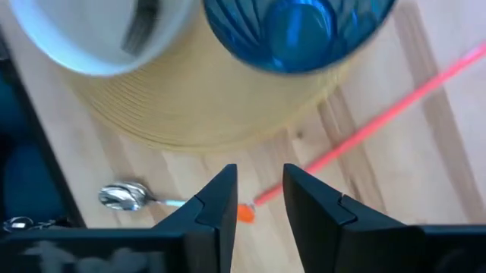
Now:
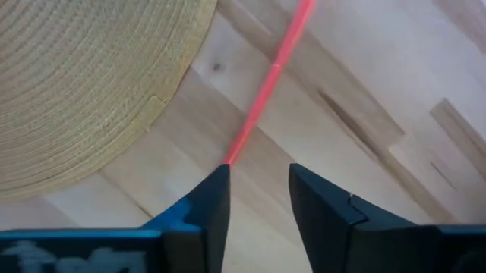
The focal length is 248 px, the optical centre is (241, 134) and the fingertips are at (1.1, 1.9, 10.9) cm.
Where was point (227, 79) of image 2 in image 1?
[301, 145]
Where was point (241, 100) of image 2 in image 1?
[303, 160]
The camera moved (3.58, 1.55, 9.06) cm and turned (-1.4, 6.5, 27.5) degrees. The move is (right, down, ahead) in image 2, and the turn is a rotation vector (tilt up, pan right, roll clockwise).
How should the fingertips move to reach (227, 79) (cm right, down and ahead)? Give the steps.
Same point in image 1: (301, 145)
Lens distortion: small
Without the rotation = (301, 145) rotated by (1.4, -6.5, -27.5) degrees = (270, 117)
Disparity in x = 270 − 227 = 43 px
Pixels from centre = 270 − 241 = 29 px
Depth = (focal length × move right − pixels from centre × move ahead) / disparity = (248 × 3.58 − 29 × 9.06) / 43 = (887.84 − 262.74) / 43 = 625.1 / 43 = 14.5 cm
Right of the camera = (x − centre x) × depth / focal length = (227 − 241) × 14.5 / 248 = -0.8 cm
Down from the camera = (y − centre y) × depth / focal length = (79 − 134) × 14.5 / 248 = -3.2 cm
Offset = (right, down, depth) − fingertips = (-0.8, -3.2, 14.5) − (1.1, 1.9, 10.9) = (-1.9, -5.1, 3.6) cm
Between the fingers? no
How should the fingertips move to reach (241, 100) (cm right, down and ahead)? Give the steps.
Same point in image 1: (303, 160)
Lens distortion: small
Without the rotation = (303, 160) rotated by (1.4, -6.5, -27.5) degrees = (278, 129)
Disparity in x = 278 − 241 = 37 px
Pixels from centre = 278 − 241 = 37 px
Depth = (focal length × move right − pixels from centre × move ahead) / disparity = (248 × 3.58 − 37 × 9.06) / 37 = (887.84 − 335.22) / 37 = 552.62 / 37 = 14.9 cm
Right of the camera = (x − centre x) × depth / focal length = (241 − 241) × 14.9 / 248 = 0.0 cm
Down from the camera = (y − centre y) × depth / focal length = (100 − 134) × 14.9 / 248 = -2.0 cm
Offset = (right, down, depth) − fingertips = (0.0, -2.0, 14.9) − (1.1, 1.9, 10.9) = (-1.1, -3.9, 4.0) cm
Between the fingers? no
